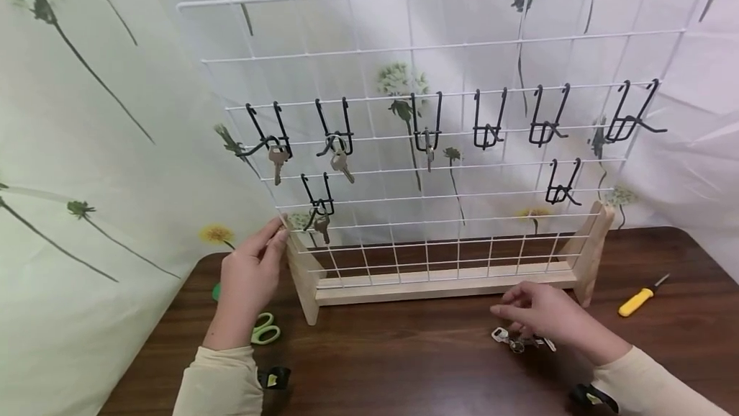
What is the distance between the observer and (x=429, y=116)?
0.47 meters

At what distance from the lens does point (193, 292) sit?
0.69 m

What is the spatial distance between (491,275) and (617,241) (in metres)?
0.30

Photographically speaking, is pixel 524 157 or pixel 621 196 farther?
pixel 621 196

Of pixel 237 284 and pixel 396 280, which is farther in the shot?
pixel 396 280

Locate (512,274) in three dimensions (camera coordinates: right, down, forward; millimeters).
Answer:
(241, 125, 550)

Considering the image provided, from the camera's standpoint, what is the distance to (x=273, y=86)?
50.4 centimetres

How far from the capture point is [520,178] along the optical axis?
1.774ft

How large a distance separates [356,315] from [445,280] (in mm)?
162

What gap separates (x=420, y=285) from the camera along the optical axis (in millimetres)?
566

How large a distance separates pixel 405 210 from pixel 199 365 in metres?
0.40

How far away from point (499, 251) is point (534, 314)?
0.23 metres

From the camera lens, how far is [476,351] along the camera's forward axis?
0.48m

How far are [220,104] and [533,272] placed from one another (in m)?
0.56

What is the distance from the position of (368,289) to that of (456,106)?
1.141 feet

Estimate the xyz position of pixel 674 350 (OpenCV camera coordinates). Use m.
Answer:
(0.427, 0.221, 0.420)

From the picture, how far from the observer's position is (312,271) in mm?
576

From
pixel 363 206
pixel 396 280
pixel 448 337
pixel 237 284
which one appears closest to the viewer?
pixel 237 284

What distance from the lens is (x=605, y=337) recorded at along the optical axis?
1.143ft

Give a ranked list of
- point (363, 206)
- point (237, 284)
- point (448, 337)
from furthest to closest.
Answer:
point (363, 206) > point (448, 337) > point (237, 284)

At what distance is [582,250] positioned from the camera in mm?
508

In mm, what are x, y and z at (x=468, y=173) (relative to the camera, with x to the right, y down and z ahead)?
(163, -63, 556)
